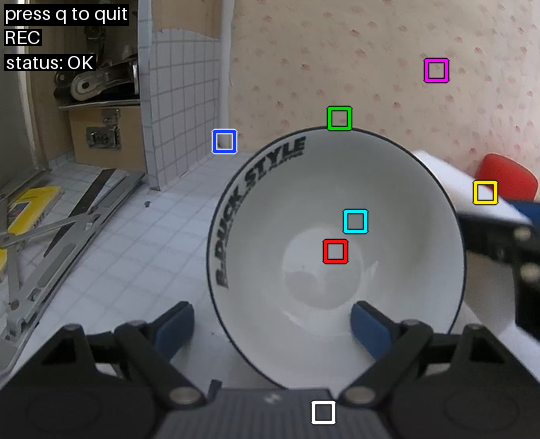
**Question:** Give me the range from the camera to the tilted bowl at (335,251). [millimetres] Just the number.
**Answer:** 156

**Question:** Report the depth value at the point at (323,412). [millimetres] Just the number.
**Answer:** 50

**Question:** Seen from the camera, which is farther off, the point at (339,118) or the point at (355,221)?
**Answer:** point at (339,118)

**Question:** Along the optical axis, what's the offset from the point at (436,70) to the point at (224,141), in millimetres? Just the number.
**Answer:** 136

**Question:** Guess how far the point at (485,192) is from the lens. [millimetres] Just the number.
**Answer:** 115

